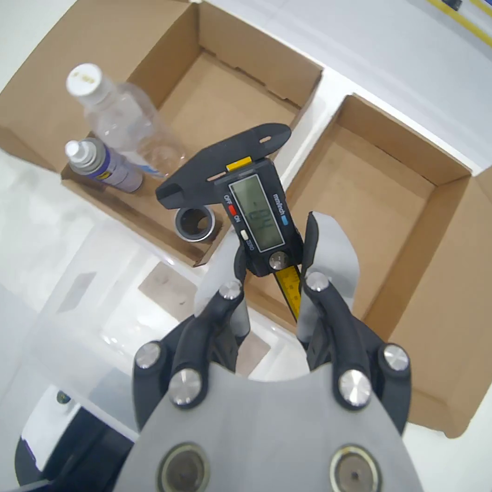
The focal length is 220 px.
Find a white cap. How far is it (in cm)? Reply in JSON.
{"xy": [87, 84], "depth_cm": 16.2}
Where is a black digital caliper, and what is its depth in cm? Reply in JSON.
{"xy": [232, 173], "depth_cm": 10.5}
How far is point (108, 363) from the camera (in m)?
0.324
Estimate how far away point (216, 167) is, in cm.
10.8
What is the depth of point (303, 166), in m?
0.298
